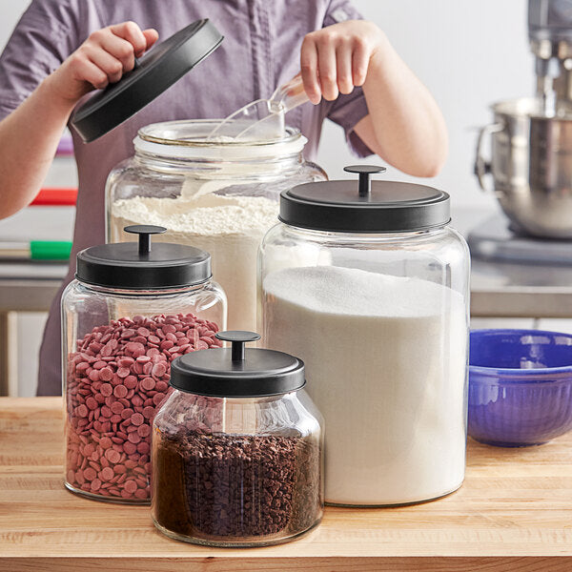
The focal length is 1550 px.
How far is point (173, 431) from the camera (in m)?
1.397
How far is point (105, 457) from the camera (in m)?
1.484
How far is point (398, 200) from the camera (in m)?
1.459
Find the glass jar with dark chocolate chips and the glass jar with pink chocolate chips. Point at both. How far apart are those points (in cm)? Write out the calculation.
Glass jar with dark chocolate chips: pixel (237, 448), depth ≈ 137.5 cm
Glass jar with pink chocolate chips: pixel (129, 355), depth ≈ 146.5 cm
Difference across the image ≈ 13.2 cm
Depth difference = 146.5 - 137.5 = 9.0 cm
Straight-line distance = sqrt(difference across the image^2 + depth difference^2) = sqrt(13.2^2 + 9.0^2) = 16.0 cm
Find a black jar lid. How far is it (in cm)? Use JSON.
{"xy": [364, 205], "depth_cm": 143.8}
